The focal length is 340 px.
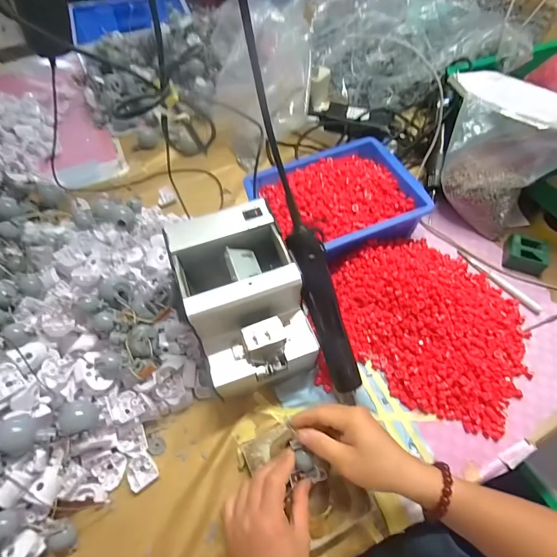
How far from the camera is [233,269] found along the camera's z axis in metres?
0.374

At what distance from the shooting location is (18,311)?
400 mm

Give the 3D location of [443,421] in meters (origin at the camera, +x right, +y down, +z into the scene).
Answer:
(0.199, 0.173, 0.412)

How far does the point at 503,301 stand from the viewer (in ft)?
1.598

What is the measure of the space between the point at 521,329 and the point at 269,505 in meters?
0.397

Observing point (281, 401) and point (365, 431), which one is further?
point (281, 401)

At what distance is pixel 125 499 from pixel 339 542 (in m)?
0.238

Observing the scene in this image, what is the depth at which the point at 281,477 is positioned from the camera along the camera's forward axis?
322mm

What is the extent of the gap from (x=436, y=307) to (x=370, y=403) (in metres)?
0.153

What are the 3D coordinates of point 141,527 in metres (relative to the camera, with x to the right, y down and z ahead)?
(-0.147, 0.267, 0.366)

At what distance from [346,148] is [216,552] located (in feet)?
2.028

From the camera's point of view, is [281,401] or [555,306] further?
[555,306]

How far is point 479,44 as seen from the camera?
26.49 inches

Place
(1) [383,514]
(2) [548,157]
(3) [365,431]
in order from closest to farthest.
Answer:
(3) [365,431]
(1) [383,514]
(2) [548,157]

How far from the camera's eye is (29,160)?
26.39 inches

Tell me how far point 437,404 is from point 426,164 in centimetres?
42.0

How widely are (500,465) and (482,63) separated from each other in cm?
75.4

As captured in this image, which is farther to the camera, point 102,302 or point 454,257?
point 454,257

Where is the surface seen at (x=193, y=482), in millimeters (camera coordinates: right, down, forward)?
(-96, 231, 387)

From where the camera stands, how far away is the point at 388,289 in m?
0.460

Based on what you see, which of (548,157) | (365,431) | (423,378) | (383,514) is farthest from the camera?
(548,157)

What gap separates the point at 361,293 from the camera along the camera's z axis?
0.465m

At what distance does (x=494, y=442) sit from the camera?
1.322 ft
